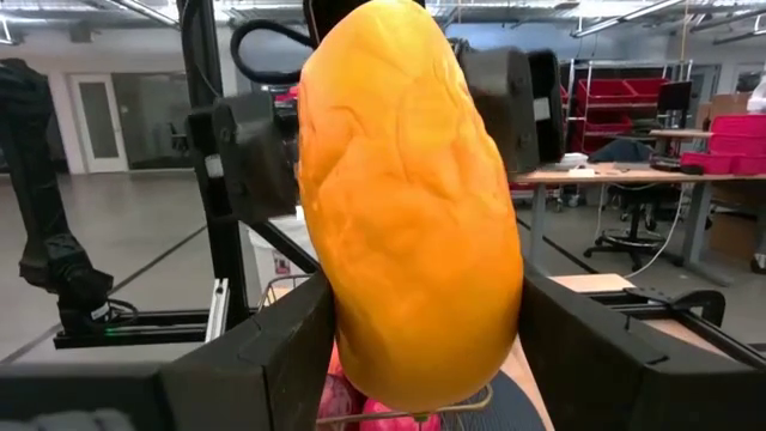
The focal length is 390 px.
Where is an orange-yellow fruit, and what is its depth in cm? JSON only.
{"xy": [413, 204], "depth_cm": 8.7}
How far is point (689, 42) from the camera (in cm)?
433.6
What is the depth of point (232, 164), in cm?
17.4
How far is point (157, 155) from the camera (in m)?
4.889
